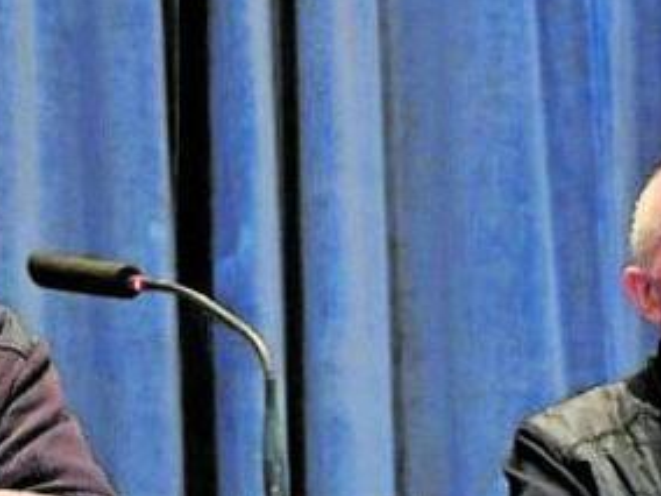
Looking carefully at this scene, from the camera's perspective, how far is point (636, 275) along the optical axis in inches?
246

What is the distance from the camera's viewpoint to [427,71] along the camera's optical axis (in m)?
6.62

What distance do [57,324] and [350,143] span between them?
1.49 ft

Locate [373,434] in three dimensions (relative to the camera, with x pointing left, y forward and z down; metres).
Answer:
(-0.05, 6.36, 0.22)

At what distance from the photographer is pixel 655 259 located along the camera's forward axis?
20.3 feet

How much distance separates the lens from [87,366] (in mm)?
6207

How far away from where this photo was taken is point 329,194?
6372mm

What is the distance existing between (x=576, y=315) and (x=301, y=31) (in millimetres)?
583

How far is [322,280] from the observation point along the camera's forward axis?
20.8 feet

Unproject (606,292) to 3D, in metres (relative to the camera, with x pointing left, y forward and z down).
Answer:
(-0.34, 6.73, 0.06)

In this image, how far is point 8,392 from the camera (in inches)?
213

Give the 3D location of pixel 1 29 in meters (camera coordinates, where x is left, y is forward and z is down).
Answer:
(0.37, 6.15, -0.25)

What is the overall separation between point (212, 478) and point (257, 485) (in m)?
0.17

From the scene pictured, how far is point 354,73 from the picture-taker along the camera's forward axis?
646 centimetres

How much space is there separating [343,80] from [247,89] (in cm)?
15

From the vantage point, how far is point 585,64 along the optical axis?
678cm

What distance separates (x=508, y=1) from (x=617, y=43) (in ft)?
1.03

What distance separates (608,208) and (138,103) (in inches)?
30.9
